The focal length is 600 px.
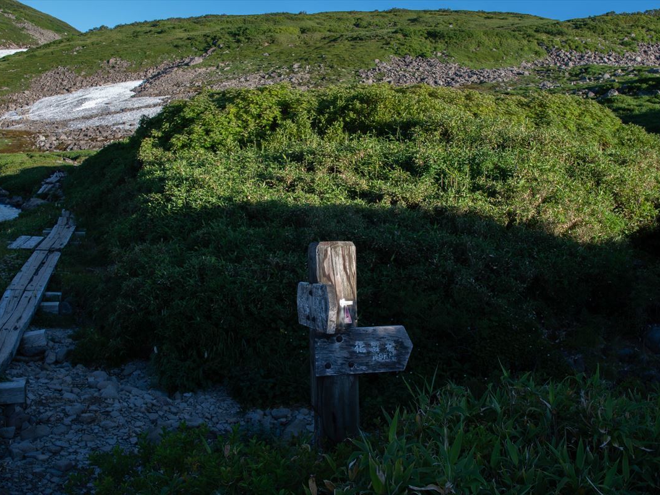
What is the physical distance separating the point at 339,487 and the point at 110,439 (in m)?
3.03

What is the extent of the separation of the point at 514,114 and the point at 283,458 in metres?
12.2

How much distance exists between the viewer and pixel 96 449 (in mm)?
4630

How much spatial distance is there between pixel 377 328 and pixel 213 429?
2248 mm

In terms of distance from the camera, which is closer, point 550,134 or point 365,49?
point 550,134

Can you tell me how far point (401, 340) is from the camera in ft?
11.7

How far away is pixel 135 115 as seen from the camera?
33.8 metres

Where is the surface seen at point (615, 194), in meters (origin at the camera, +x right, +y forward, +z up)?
(4.30, 8.94, 0.79)

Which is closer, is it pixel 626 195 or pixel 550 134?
pixel 626 195

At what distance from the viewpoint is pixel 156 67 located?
49005 millimetres

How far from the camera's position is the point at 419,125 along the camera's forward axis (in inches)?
457

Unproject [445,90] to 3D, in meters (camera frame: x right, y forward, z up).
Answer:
(2.87, 14.80, 3.91)

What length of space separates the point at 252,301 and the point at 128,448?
1962 millimetres

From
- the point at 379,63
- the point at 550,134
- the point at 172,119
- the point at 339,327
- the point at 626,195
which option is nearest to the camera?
the point at 339,327

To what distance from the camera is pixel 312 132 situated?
40.0ft

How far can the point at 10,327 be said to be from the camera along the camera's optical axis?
647cm

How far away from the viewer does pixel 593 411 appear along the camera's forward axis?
293 cm

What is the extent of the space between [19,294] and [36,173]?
14.6m

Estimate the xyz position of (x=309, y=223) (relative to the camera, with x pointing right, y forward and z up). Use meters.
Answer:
(-0.26, 7.53, 0.31)

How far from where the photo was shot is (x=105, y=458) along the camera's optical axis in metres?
3.64

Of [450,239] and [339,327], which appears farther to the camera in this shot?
[450,239]

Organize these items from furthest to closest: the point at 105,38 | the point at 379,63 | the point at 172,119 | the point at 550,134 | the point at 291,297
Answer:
the point at 105,38
the point at 379,63
the point at 172,119
the point at 550,134
the point at 291,297

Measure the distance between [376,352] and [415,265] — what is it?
3318mm
